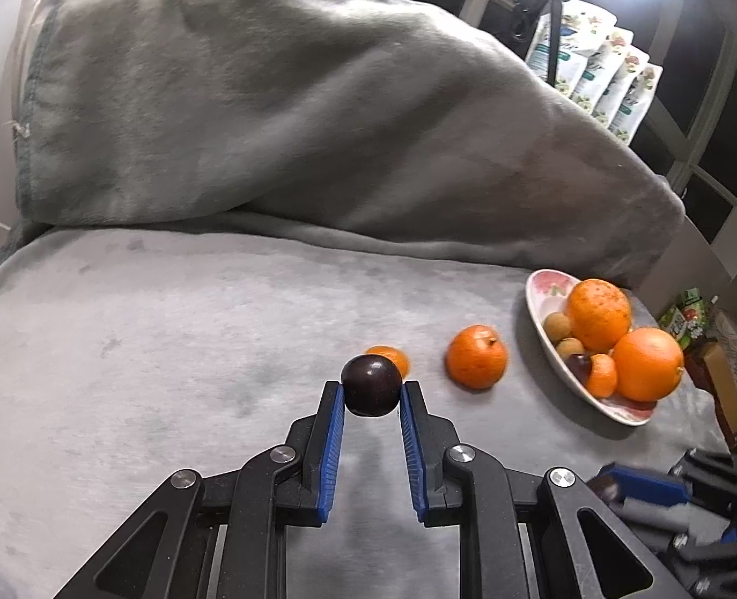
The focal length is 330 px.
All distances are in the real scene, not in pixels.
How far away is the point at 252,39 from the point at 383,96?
0.316 ft

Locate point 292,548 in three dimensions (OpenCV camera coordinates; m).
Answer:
(-0.033, 0.107, 0.110)

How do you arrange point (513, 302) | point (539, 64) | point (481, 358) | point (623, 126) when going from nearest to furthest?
1. point (481, 358)
2. point (513, 302)
3. point (539, 64)
4. point (623, 126)

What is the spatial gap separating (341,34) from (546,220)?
0.915ft

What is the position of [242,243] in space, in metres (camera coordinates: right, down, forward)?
(-0.096, -0.043, 0.237)

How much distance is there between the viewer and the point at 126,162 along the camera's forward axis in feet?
0.591

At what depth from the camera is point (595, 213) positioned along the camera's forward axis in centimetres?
32.2

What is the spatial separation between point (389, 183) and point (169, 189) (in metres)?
0.175

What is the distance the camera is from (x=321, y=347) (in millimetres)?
194

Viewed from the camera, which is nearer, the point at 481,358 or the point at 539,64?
the point at 481,358

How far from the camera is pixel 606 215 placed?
1.075 feet

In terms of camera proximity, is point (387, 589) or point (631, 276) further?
point (631, 276)

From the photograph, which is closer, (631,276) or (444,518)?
(444,518)

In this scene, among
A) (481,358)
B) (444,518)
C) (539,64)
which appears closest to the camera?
(444,518)

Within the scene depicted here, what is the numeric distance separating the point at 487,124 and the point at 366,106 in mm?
105

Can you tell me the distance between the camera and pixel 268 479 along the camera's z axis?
6.9 centimetres

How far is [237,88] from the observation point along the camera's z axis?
0.170 metres

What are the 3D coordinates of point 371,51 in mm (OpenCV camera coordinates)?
(1, -162, 171)

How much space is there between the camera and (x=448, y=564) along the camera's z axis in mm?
118

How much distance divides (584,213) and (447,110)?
223 mm

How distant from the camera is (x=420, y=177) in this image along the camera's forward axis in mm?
259

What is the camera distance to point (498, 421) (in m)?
0.190

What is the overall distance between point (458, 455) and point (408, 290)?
0.188 m
